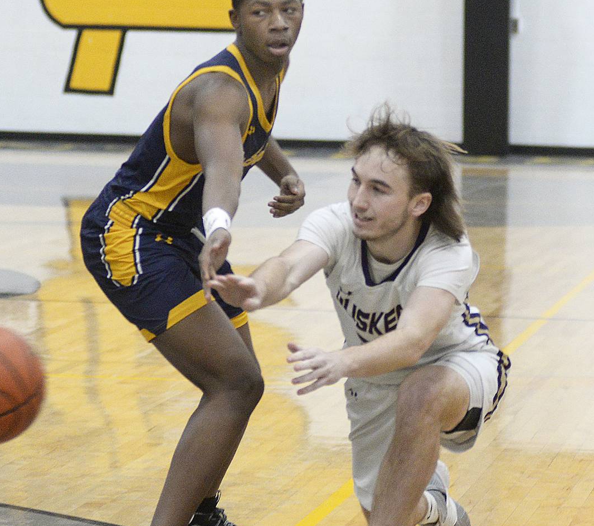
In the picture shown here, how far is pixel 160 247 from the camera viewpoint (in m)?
6.89

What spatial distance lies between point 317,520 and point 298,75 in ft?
68.5

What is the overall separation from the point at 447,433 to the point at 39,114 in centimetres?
2376

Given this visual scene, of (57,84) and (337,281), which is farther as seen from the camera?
(57,84)

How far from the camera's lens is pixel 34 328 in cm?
1328

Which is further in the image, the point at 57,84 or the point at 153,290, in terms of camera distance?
the point at 57,84

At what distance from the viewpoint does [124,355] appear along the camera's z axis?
40.3 feet

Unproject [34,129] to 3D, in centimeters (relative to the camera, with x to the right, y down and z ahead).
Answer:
(-320, -163, 3035)

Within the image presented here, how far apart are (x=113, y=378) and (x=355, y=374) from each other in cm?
559

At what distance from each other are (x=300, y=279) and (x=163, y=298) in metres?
0.51

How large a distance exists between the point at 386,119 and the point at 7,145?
23780 millimetres

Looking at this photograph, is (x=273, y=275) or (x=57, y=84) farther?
(x=57, y=84)

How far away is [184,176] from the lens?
6866mm

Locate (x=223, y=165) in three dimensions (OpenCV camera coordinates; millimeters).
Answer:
(-184, -245, 6254)

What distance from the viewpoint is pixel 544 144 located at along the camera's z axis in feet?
89.7

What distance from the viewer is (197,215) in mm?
7076

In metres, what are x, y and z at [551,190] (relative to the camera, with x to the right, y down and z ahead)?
(2.38, -0.68, 23.29)

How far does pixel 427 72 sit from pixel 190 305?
69.8 feet

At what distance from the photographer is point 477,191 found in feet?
75.5

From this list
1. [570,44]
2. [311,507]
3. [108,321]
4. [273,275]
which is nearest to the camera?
[273,275]

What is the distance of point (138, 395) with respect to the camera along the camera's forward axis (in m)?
10.8

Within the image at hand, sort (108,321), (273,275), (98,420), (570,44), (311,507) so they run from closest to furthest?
(273,275), (311,507), (98,420), (108,321), (570,44)

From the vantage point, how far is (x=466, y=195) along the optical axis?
22.7 m
